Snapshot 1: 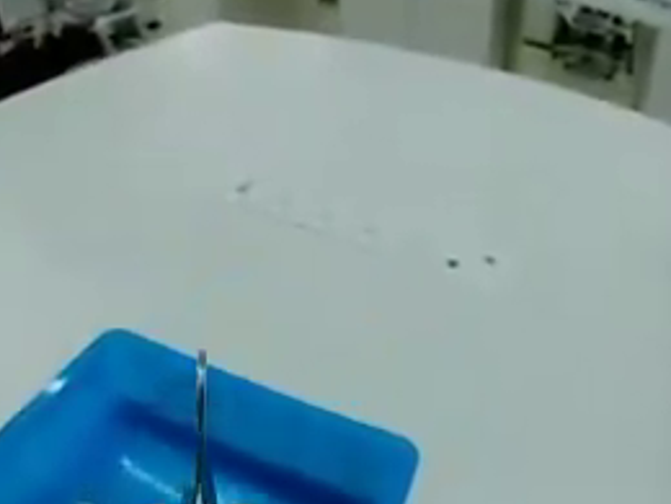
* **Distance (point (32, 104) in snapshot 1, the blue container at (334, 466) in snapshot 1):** 67 centimetres
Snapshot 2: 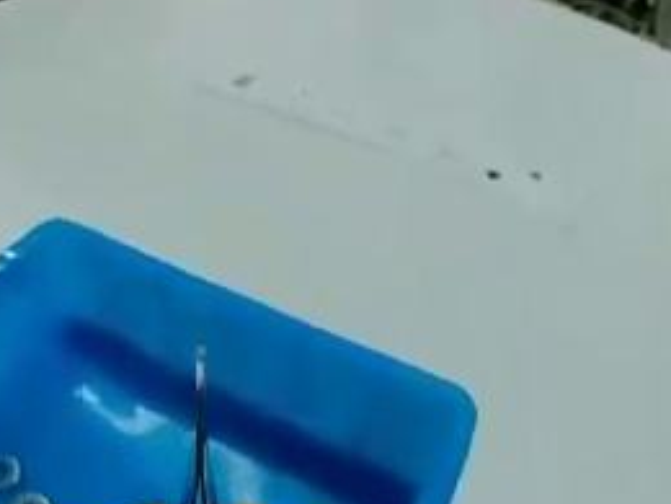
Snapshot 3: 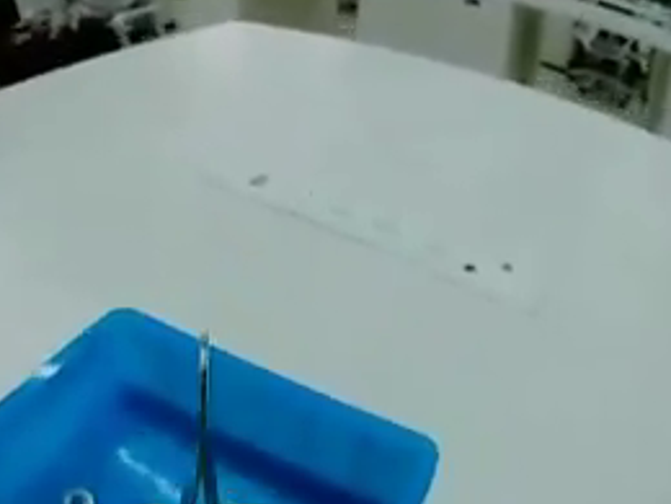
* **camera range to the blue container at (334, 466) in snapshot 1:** 24 centimetres
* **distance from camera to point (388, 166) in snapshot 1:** 54 centimetres
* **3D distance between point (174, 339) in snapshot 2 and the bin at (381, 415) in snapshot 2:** 8 centimetres
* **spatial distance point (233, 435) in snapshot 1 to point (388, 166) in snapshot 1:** 35 centimetres
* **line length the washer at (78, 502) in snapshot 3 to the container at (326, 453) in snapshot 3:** 12 centimetres
